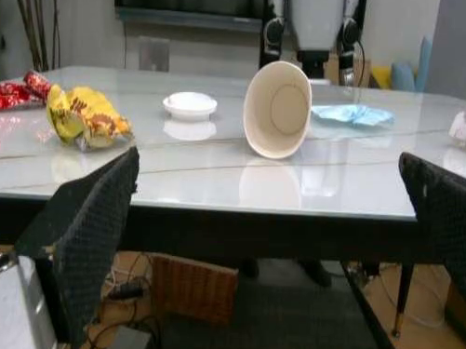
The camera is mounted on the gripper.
Input: I need the width of the cup located at 277,107. Report lengths in cm. Number only.
Output: 8.2
Input: hey which is further back, the cup located at 277,107 or the wicker basket located at 193,288
Output: wicker basket
Input: What's the spatial distance between the wicker basket located at 193,288 and the cup located at 277,107? Report lengths in cm. Number only.
Output: 80.4
